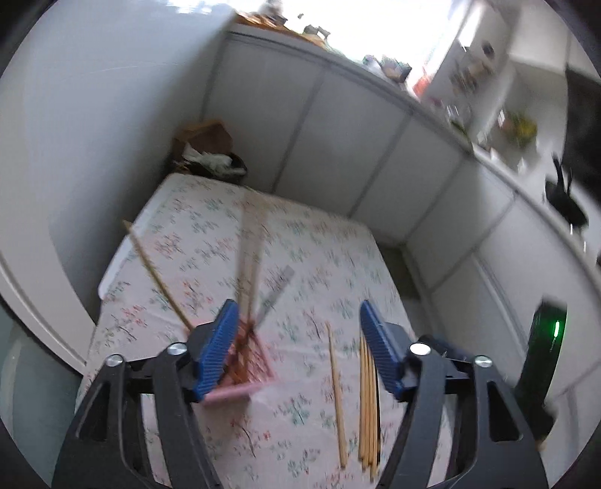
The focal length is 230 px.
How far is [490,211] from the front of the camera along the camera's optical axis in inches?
28.70

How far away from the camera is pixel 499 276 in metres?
0.639

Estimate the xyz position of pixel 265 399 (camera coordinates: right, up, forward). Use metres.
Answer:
(-0.047, -0.201, 0.256)

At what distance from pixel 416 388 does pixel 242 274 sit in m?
0.364

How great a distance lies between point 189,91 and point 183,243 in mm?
537

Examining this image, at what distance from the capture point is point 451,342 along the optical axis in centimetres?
77.4

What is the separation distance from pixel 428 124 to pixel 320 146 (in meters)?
0.508

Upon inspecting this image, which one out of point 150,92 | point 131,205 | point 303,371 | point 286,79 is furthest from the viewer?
point 286,79

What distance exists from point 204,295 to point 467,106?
5.845ft

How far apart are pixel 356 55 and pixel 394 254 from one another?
4.146 ft

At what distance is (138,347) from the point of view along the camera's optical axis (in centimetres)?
22.6

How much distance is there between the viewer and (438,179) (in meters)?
0.987

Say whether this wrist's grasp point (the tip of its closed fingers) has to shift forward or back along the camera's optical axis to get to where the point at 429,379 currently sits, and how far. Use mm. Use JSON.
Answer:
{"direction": "back", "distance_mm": 74}

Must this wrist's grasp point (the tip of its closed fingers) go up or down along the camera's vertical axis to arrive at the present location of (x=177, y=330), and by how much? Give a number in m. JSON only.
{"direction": "down", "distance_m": 0.082}

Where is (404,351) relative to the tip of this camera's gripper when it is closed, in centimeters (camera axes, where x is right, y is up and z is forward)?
(3.9, -0.5, -5.6)

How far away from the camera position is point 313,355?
335mm

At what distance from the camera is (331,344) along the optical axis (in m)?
0.359

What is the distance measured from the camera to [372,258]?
58.7 cm

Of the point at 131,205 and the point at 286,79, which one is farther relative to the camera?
the point at 286,79

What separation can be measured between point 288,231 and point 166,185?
0.315 m

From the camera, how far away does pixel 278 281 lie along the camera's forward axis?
41.6 cm

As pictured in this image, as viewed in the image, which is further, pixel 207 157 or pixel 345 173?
pixel 345 173

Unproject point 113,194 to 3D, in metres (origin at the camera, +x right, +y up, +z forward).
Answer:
(-0.410, 0.114, 0.376)

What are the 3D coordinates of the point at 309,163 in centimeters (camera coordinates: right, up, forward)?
(3.9, 35.5, 94.2)

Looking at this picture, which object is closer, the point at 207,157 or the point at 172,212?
the point at 172,212

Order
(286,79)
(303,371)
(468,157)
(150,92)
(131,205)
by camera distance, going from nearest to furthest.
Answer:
1. (303,371)
2. (150,92)
3. (131,205)
4. (286,79)
5. (468,157)

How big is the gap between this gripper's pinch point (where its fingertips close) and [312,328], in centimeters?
26.3
